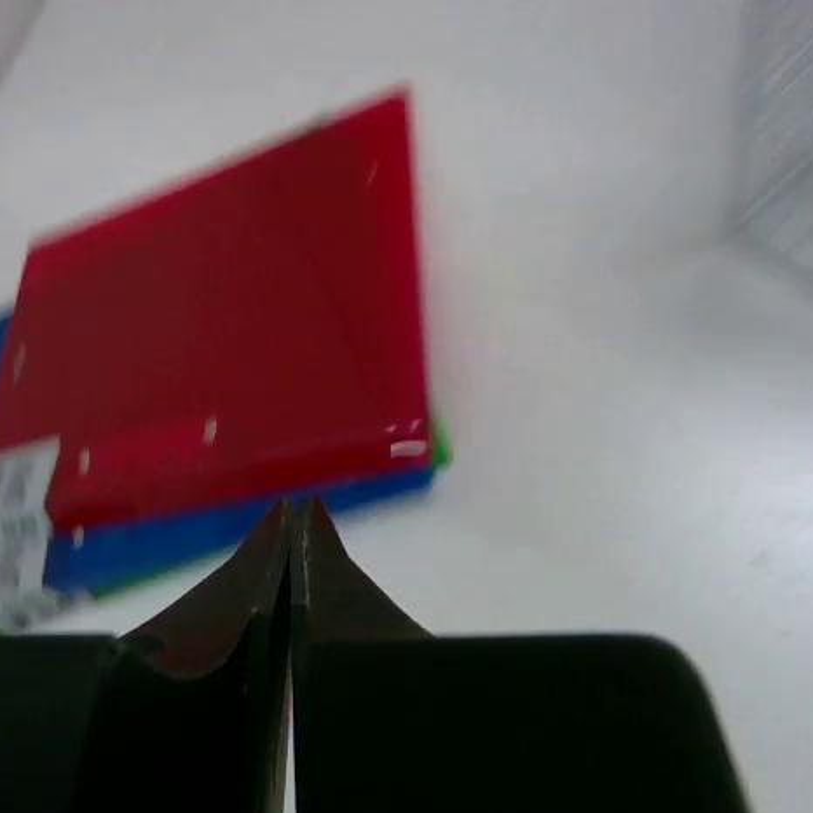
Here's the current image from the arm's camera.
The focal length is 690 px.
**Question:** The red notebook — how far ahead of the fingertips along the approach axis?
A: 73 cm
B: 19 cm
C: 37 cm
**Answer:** B

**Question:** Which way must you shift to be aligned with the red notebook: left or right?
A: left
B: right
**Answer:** A

